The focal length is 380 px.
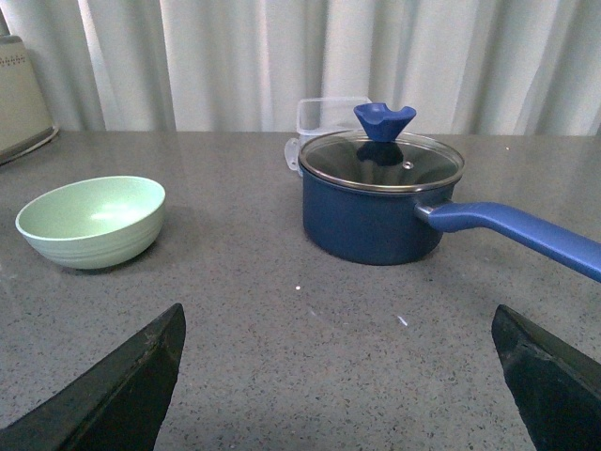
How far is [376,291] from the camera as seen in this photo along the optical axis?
1.137 ft

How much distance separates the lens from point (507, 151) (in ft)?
2.222

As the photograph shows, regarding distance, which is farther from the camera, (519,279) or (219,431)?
(519,279)

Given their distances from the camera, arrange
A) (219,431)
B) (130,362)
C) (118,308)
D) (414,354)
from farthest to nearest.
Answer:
(118,308)
(414,354)
(219,431)
(130,362)

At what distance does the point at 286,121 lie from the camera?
0.769 metres

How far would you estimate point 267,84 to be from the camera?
2.398 feet

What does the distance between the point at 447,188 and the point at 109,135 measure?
0.687 m

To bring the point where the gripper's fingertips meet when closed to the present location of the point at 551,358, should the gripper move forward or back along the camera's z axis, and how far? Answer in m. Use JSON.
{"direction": "back", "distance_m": 0.022}

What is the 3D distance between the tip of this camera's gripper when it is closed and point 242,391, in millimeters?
185

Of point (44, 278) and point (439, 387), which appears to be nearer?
point (439, 387)

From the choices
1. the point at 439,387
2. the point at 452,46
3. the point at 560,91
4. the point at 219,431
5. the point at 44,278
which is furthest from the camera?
the point at 560,91

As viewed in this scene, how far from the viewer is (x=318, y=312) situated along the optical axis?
323mm

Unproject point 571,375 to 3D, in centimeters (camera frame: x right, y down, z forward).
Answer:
(5.4, 2.9, 7.4)

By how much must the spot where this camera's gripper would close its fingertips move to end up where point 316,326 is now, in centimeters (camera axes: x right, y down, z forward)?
(0.5, 5.7, 20.8)

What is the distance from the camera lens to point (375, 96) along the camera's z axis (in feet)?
2.449

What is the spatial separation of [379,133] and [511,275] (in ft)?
0.626

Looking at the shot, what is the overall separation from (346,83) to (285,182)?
0.929 feet

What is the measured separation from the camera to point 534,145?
2.339ft

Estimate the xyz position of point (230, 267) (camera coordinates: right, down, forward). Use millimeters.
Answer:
(-71, 38, 378)

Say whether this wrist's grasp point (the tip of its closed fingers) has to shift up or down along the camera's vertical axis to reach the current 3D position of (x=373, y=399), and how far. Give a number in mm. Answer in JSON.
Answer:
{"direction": "down", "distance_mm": 92}

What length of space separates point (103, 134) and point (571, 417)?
2.825ft

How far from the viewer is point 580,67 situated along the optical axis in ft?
2.388

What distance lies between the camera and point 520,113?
29.34 inches

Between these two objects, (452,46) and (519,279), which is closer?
(519,279)

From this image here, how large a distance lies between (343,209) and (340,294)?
0.079 metres

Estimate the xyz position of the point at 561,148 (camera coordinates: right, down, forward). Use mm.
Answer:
(487, -152, 693)

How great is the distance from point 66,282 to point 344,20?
59.8cm
